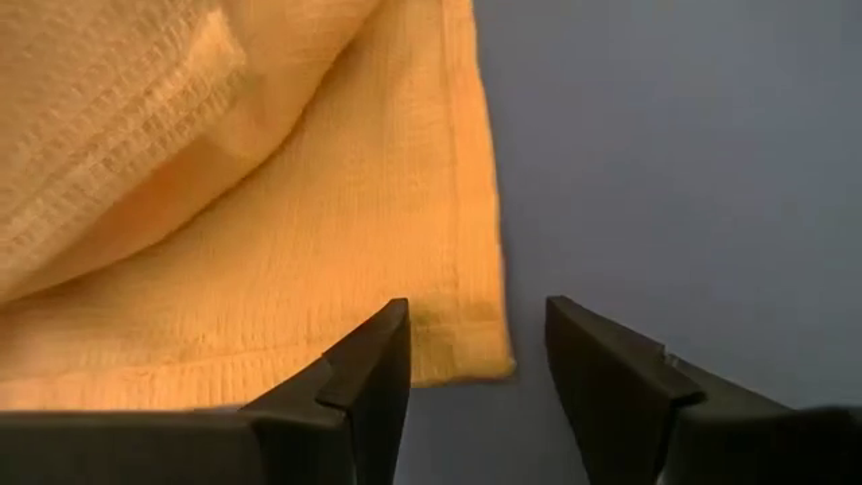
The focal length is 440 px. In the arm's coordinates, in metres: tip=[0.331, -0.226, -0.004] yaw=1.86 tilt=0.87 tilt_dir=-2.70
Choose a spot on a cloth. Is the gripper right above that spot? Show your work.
Cloth: at (235, 257)
Where the gripper would land: (474, 322)
Gap right in the picture ≈ -0.072 m
Gap up in the picture ≈ 0.026 m
Picture right, in the arm's axes = (cos(yaw), sin(yaw)) = (cos(1.86), sin(1.86)) = (-0.285, 0.958)
Picture up, in the arm's axes = (-sin(yaw), cos(yaw)) = (-0.958, -0.285)
Move = gap right × picture right + gap up × picture up = -0.072 × (-0.285, 0.958) + 0.026 × (-0.958, -0.285) = (-0.004, -0.076) m
Goal = tip + move = (0.331, -0.226) + (-0.004, -0.076) = (0.327, -0.302) m
Length of the move = √((-0.004)² + (-0.076)²) = 0.076 m
Lined up (within 0.02 m)? 0.076 ≥ 0.02, so no
